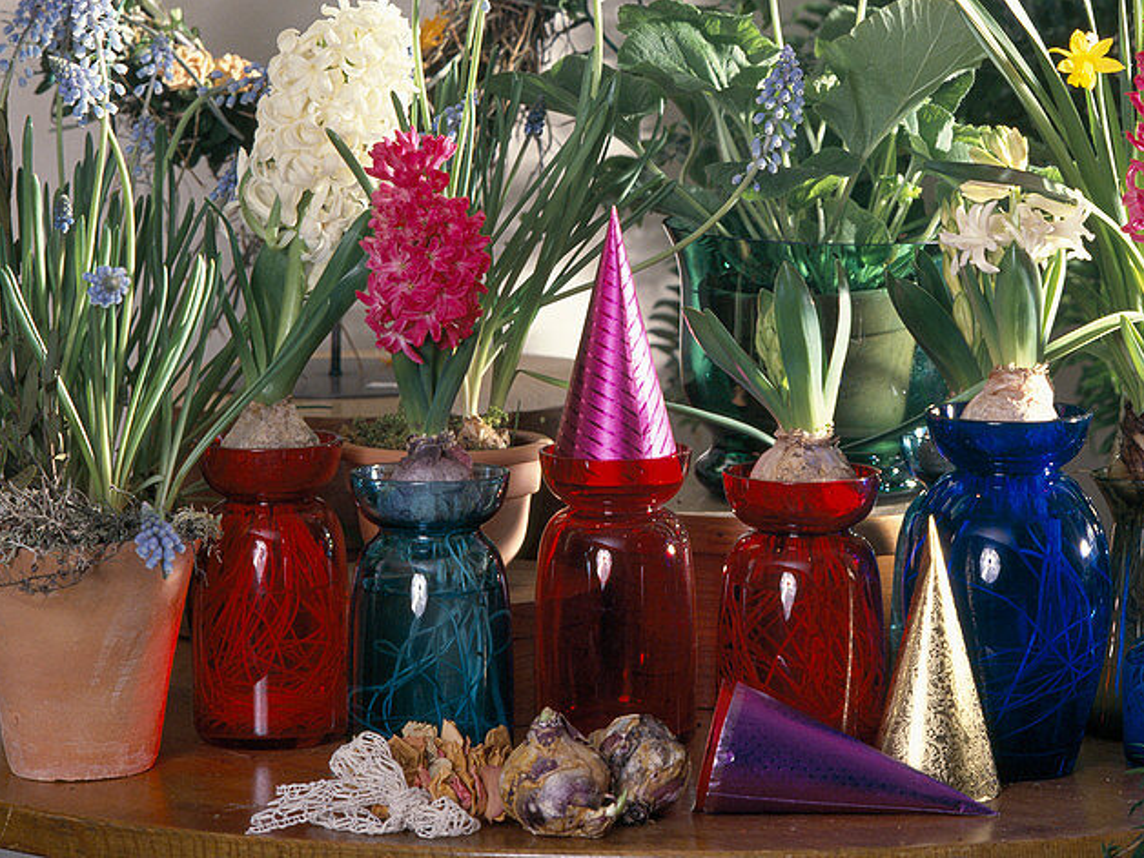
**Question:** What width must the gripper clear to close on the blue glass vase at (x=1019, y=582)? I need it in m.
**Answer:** 0.10

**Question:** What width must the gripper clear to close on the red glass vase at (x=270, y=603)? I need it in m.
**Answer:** 0.07

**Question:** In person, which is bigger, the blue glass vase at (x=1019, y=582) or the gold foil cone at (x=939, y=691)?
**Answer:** blue glass vase

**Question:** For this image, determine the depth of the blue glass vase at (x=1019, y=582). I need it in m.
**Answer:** 1.38

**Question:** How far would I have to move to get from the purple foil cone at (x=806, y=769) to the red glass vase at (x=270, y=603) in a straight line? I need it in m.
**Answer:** 0.27

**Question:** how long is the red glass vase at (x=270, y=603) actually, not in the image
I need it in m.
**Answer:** 0.14

